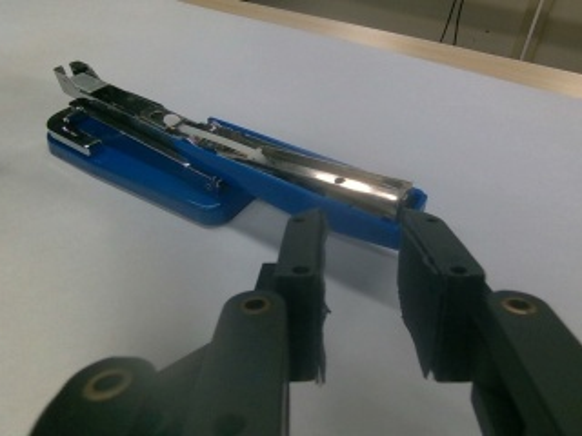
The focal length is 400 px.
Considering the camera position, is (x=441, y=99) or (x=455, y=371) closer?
(x=455, y=371)

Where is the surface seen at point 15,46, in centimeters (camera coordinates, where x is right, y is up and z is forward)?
(-23.5, 14.8, 36.0)

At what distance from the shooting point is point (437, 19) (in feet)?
4.104

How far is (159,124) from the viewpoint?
198mm

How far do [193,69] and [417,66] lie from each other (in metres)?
0.175

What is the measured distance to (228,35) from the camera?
36.5 centimetres

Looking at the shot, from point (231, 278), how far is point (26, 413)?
7.7 cm

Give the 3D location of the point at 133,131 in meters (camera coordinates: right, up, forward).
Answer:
(-0.079, 0.044, 0.208)

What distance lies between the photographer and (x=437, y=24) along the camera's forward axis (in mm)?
1260

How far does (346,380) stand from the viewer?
13.2cm

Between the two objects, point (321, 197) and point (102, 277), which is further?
point (102, 277)

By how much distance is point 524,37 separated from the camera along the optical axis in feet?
3.841

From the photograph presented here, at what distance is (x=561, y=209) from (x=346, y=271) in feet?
0.374

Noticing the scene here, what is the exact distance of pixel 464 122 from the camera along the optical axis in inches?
9.54

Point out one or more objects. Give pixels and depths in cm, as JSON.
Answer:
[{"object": "stapler", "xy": [215, 168], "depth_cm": 18.0}]

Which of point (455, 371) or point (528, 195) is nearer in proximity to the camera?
point (455, 371)

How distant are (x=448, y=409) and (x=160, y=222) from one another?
5.68 inches

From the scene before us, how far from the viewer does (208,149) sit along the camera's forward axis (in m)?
0.178
